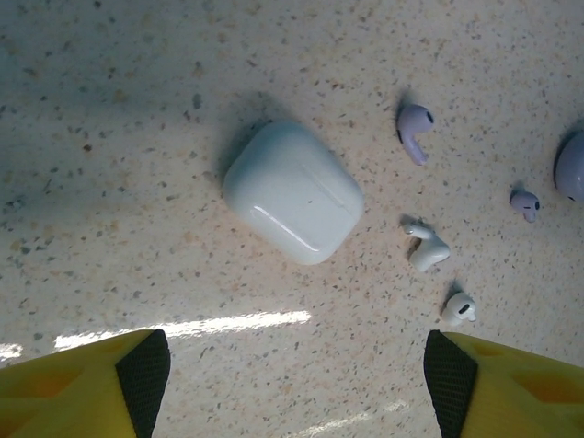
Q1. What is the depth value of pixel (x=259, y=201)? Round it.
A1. ~14 centimetres

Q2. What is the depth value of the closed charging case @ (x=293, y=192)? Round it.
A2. ~14 centimetres

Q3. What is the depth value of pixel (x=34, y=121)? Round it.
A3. ~11 centimetres

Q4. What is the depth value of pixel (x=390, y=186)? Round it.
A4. ~19 centimetres

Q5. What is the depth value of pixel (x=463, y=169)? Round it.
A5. ~21 centimetres

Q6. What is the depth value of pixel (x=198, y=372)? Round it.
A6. ~16 centimetres

